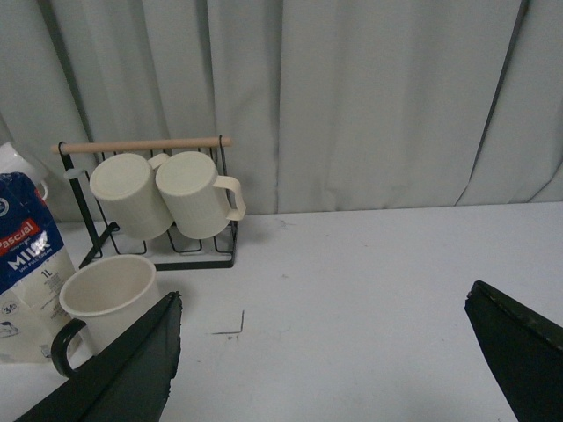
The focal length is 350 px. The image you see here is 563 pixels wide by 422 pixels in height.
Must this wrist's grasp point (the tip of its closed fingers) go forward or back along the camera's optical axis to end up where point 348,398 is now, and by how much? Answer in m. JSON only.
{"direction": "forward", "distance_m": 0.242}

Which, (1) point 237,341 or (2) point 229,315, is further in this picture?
(2) point 229,315

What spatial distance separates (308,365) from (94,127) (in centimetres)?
47.2

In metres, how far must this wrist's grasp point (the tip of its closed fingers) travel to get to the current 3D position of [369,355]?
0.325

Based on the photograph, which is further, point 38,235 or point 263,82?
point 263,82

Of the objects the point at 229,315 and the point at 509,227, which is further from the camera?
the point at 509,227

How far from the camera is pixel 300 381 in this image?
0.360 meters

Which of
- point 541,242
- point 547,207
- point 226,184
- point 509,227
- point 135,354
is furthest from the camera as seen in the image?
point 547,207

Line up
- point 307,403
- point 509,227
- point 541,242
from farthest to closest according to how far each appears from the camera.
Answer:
point 509,227, point 541,242, point 307,403

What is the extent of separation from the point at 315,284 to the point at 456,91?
13.73 inches

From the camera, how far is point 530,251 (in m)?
0.535

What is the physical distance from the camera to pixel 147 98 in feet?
1.671

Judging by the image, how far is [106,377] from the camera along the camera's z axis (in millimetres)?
67

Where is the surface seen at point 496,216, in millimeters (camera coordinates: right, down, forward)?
(383, 3, 621)

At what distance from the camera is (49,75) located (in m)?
0.479

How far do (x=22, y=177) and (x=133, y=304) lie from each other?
15.7cm

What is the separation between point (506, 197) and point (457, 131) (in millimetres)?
192

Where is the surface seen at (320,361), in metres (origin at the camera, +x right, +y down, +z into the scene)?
(0.042, 0.159, 0.379)

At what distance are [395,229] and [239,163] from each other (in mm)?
284

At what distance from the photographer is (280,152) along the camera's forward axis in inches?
22.14

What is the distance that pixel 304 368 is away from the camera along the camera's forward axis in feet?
1.222

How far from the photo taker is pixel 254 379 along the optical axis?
363mm

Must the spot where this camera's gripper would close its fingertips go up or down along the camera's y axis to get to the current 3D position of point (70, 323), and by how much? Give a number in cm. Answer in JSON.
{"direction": "down", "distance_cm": 8.1}

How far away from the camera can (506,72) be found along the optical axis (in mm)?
498

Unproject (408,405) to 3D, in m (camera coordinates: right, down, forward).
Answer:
(0.122, 0.184, 0.335)

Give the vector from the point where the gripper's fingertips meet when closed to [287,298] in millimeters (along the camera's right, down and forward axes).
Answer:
(-1, 87, 362)

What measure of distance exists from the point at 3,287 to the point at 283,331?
28.5cm
